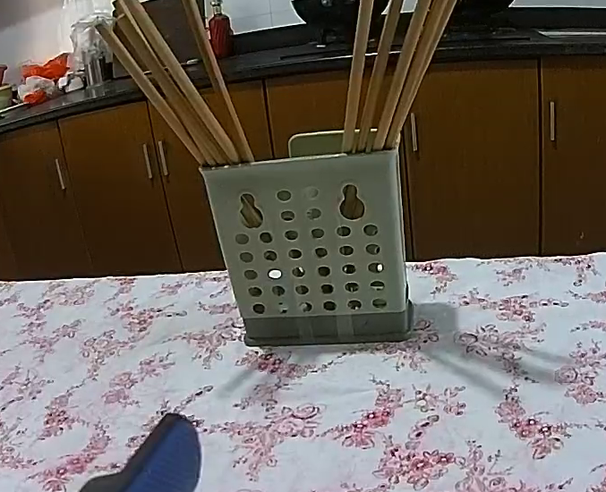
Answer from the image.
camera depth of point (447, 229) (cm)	153
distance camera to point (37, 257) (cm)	191
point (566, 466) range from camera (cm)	24
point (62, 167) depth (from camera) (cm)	173
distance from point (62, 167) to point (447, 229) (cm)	127
